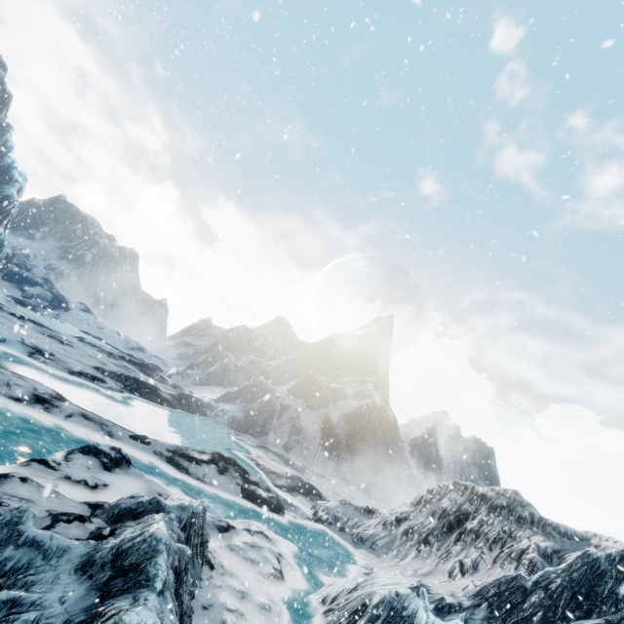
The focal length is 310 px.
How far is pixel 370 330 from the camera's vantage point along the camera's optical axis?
7025cm

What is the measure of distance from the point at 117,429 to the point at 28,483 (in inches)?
247

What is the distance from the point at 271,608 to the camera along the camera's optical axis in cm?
616

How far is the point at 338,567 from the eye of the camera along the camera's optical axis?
421 inches

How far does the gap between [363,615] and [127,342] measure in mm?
67084

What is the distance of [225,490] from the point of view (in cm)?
1159

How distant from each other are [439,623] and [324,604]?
254 cm

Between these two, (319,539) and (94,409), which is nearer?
(319,539)

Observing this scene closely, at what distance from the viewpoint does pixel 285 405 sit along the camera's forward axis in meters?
38.3

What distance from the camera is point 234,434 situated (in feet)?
92.2

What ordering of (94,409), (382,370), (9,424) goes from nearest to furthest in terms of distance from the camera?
(9,424) → (94,409) → (382,370)

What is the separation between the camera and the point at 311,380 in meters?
43.2

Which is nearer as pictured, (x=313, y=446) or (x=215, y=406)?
(x=215, y=406)

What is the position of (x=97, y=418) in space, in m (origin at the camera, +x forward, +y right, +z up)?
(11.27, -7.76, -3.85)

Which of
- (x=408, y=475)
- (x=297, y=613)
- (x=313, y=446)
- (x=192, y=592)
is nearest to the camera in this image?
(x=192, y=592)

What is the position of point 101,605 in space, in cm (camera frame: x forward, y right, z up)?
(354, -238, -333)

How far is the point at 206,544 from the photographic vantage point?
6145 mm

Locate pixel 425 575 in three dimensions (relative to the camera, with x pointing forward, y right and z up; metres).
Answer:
(11.91, 4.34, -10.07)

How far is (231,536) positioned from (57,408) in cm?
728

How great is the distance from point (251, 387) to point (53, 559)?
33611mm

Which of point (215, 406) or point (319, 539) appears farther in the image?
point (215, 406)

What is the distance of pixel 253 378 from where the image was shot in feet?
170

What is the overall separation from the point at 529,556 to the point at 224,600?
11.7m
